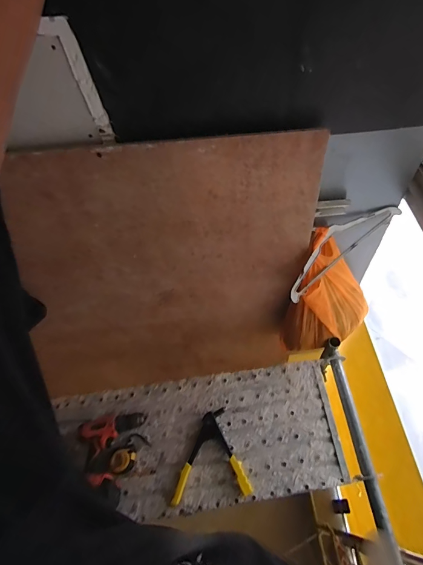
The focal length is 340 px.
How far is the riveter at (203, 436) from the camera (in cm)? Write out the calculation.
Opposite edges: (224, 408), (170, 506)
Real span ≈ 33.2 cm
Apparent span = √((224 - 170)² + (506 - 408)²) = 112 px
Depth = focal length × real span / apparent span = 340 × 33.2 / 112 = 100.8 cm
